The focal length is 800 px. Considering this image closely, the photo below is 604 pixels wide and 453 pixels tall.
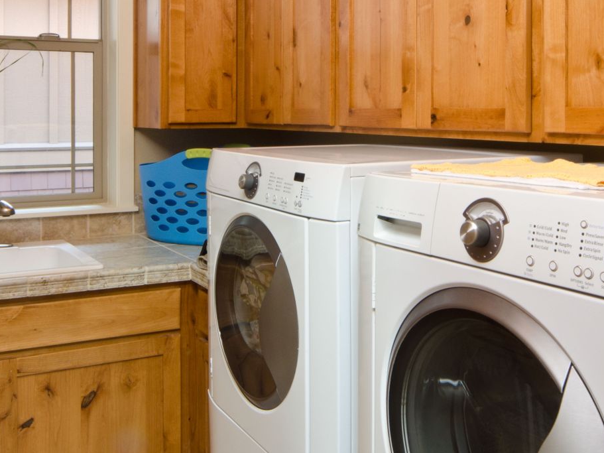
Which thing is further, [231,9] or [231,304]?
[231,9]

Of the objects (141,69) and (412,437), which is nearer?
(412,437)

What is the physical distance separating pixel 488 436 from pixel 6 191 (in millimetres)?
2364

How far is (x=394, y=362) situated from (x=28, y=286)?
1302 mm

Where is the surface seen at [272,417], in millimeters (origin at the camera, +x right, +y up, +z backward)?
(-66, -423, -1784)

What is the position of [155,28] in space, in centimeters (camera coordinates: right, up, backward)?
(-54, 73, -291)

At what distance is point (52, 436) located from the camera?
2356mm

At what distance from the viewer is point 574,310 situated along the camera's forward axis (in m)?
1.01

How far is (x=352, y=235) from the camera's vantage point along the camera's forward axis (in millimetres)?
1551

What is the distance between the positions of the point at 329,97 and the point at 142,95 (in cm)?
90

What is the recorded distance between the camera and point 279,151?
201 cm

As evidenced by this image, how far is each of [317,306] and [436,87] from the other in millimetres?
764

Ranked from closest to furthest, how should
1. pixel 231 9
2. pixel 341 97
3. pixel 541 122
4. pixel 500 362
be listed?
1. pixel 500 362
2. pixel 541 122
3. pixel 341 97
4. pixel 231 9

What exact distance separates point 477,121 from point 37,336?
1380 mm

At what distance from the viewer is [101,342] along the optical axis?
2.42 meters

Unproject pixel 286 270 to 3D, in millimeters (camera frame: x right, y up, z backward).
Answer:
(-33, -92, -1694)

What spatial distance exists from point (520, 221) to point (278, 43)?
1810 mm

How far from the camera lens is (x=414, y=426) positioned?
53.1 inches

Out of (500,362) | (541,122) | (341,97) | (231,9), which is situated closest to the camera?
(500,362)

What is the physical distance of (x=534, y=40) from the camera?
178cm

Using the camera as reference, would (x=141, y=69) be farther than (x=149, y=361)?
Yes

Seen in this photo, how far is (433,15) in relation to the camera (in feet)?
6.72

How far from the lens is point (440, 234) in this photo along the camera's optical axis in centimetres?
124
